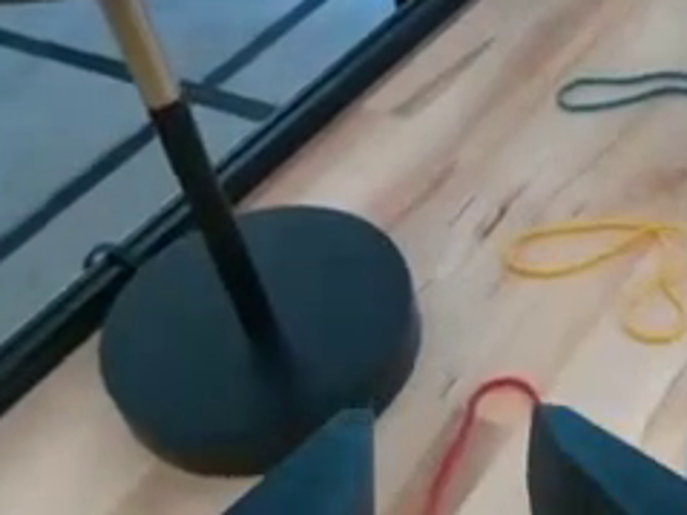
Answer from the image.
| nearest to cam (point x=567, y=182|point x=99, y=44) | point x=567, y=182 |
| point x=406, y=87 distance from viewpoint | 61.0 centimetres |
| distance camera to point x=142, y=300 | 46.7 centimetres |
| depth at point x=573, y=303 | 43.8 centimetres |
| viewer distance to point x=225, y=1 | 281.0 centimetres |
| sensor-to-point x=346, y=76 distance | 60.9 centimetres |
